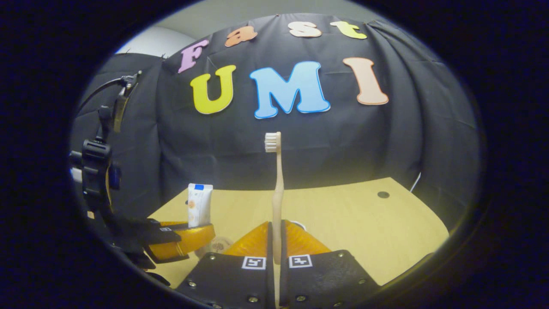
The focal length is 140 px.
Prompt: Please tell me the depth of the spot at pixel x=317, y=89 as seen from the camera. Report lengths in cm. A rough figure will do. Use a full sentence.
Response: The spot at pixel x=317, y=89 has a depth from the camera of 53 cm.

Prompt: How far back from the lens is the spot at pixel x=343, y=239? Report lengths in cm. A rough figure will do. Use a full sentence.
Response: The estimated depth of the spot at pixel x=343, y=239 from the camera is 27 cm.

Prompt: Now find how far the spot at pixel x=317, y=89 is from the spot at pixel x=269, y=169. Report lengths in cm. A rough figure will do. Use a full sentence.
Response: The spot at pixel x=269, y=169 and the spot at pixel x=317, y=89 sit about 49 cm from each other.

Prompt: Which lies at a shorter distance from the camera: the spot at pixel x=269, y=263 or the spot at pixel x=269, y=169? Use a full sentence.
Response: The nearer to the camera, of the spot at pixel x=269, y=263 and the spot at pixel x=269, y=169, is the spot at pixel x=269, y=263.

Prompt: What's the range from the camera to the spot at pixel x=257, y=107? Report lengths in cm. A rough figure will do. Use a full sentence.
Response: The camera sees the spot at pixel x=257, y=107 at a depth of 61 cm.

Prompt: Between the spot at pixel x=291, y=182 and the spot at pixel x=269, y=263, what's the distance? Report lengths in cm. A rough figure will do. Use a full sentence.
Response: The distance of the spot at pixel x=291, y=182 from the spot at pixel x=269, y=263 is about 59 cm.

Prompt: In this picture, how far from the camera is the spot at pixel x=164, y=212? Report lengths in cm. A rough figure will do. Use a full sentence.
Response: The spot at pixel x=164, y=212 appears at a camera distance of 40 cm.

